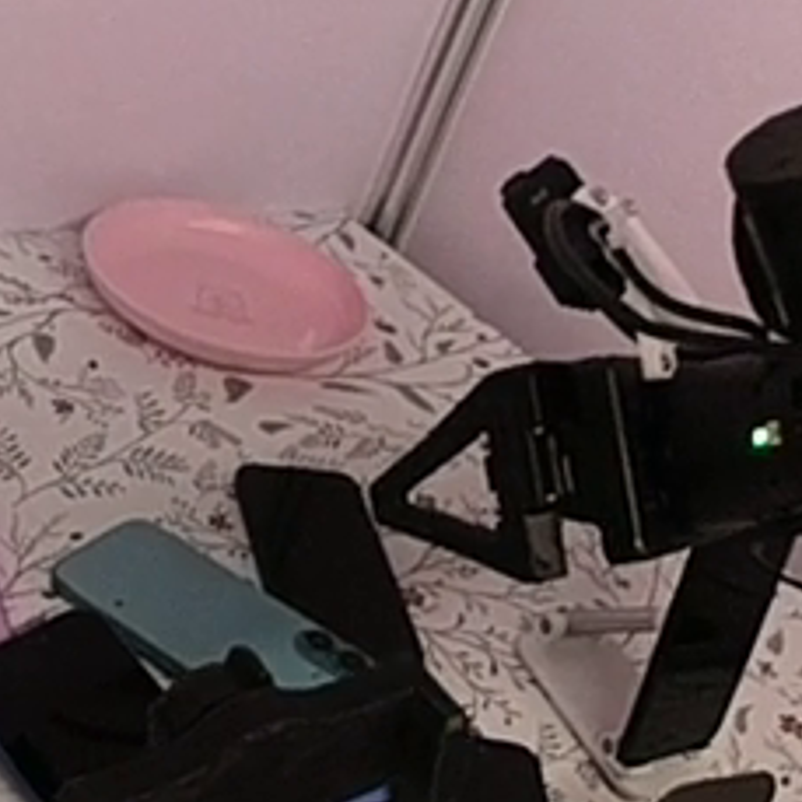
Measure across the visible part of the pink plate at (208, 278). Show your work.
Physical size ≈ 19.6 cm
Edges: (81, 240), (363, 334)
Size in the image = √((363 - 81)² + (334 - 240)²) = 297 px
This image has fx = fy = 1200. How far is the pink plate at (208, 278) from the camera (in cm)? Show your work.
Depth = focal length × physical size / size in the image = 1200 × 19.6 / 297 = 79.2 cm
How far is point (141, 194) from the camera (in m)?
0.830
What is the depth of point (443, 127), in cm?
96.1
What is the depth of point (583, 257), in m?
0.388
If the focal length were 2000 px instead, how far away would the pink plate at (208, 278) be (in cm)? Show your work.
Depth = focal length × physical size / size in the image = 2000 × 19.6 / 297 = 132.0 cm
